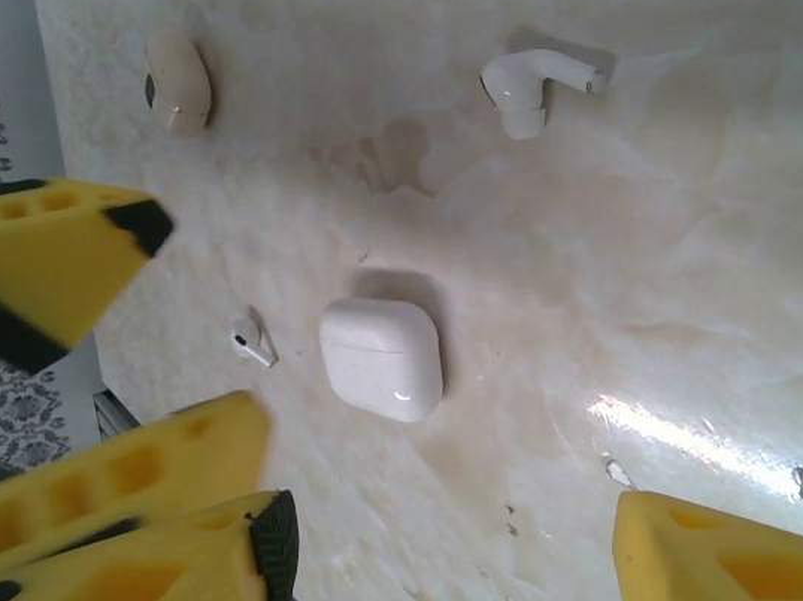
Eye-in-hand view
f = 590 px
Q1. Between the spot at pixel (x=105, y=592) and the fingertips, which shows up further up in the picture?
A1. the fingertips

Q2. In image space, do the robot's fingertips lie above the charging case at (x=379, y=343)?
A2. no

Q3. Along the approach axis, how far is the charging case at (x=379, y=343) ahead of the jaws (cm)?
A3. 11.0

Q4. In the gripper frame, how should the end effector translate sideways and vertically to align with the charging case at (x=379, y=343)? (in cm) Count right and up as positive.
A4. (-2.5, -3.1)

